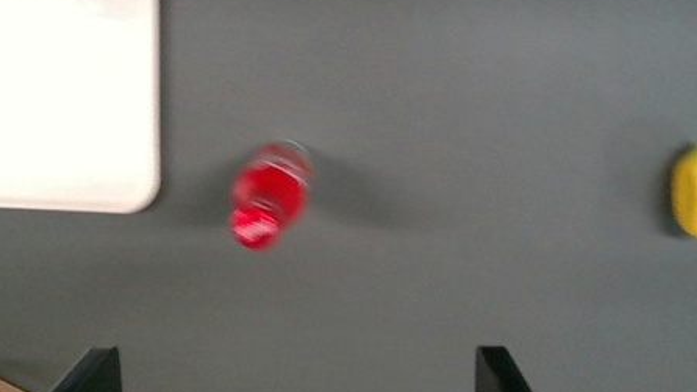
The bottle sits 270 millimeters from the gripper's fingertips.
